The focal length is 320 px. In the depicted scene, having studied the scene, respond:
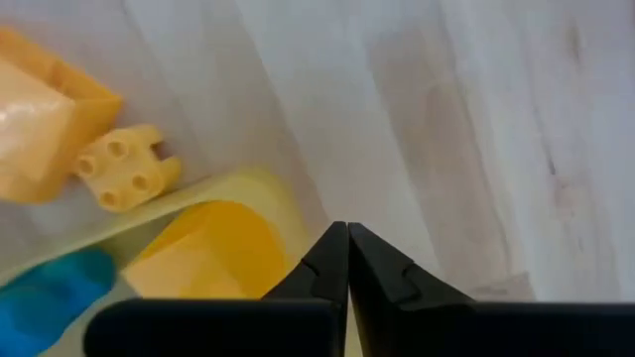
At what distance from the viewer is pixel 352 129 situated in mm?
152

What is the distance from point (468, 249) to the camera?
0.556ft

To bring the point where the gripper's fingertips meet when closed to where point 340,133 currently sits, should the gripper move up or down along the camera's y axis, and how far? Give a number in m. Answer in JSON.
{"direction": "up", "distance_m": 0.041}

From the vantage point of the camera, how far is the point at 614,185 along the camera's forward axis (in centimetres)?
16.0

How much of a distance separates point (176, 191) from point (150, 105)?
4.2cm

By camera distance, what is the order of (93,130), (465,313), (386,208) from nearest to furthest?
(465,313), (93,130), (386,208)

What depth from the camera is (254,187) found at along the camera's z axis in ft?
0.524

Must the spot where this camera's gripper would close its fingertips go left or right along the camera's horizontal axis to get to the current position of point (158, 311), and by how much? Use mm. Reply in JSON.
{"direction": "left", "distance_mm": 28}

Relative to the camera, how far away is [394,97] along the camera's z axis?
5.82 inches

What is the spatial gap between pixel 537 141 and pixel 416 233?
72mm

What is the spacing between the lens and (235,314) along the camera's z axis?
0.116 feet

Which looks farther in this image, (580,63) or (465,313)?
(580,63)

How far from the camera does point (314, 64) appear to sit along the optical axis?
144 millimetres

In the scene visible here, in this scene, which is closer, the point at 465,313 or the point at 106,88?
the point at 465,313

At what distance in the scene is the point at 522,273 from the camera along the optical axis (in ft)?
0.570

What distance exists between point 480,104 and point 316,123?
0.077m

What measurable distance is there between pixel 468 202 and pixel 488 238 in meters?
0.024

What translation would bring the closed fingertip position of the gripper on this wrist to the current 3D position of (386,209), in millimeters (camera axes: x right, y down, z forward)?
(24, -4, 54)

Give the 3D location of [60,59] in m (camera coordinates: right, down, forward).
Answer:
(-0.114, -0.053, 0.142)

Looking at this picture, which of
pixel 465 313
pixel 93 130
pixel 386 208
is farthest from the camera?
pixel 386 208

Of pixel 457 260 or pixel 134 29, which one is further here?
pixel 457 260

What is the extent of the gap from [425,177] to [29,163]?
16.8cm

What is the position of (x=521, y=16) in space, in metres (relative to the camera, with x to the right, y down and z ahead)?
(0.087, -0.071, 0.138)

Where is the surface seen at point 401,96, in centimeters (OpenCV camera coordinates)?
(3.8, -3.8, 14.8)

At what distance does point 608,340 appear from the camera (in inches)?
1.43

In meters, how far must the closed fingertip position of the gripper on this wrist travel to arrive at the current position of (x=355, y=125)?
0.062

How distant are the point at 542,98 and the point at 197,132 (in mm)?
161
